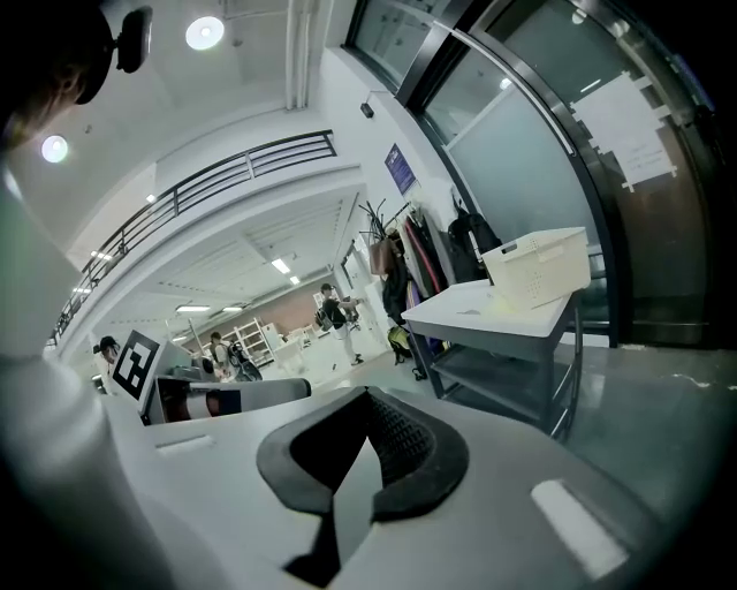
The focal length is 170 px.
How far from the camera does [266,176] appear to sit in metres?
1.764

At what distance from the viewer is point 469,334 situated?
1.709 ft

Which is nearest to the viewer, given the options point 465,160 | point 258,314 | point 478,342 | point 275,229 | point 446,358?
point 478,342

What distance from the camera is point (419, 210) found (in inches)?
50.64

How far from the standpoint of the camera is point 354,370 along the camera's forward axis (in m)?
2.695

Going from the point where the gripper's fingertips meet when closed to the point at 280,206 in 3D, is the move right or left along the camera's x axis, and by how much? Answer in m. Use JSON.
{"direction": "left", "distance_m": 1.112}

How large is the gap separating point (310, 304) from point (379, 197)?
3988 millimetres

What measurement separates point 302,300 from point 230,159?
3.981 metres

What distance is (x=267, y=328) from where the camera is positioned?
4.796m

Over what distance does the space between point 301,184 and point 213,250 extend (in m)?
1.837

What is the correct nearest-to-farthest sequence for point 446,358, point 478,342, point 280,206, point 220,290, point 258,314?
point 478,342, point 446,358, point 280,206, point 220,290, point 258,314

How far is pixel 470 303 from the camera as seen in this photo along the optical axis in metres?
0.741

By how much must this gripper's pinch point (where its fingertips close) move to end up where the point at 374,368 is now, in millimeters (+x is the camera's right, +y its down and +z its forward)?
(91, 920, 2274)

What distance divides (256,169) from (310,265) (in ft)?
9.917

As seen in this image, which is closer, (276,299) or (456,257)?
(456,257)

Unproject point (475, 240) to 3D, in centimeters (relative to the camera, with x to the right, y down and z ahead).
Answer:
(68.4, -38.3, 99.3)

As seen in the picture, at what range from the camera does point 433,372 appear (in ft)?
3.134

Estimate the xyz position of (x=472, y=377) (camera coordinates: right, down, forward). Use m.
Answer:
(0.479, 0.359, 0.698)

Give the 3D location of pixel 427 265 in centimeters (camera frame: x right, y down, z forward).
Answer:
(46.9, -27.1, 133.6)

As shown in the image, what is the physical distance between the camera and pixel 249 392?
120 mm

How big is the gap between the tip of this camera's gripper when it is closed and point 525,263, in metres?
0.467

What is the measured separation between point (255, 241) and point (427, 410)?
3625 millimetres

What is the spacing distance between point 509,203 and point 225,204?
298.4cm

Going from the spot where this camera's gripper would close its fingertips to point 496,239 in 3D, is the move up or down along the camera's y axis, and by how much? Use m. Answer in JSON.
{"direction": "up", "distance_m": 0.421}

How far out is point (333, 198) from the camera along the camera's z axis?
2.305 m

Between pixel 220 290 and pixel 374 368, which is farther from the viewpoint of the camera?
pixel 220 290

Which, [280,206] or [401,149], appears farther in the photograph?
[280,206]
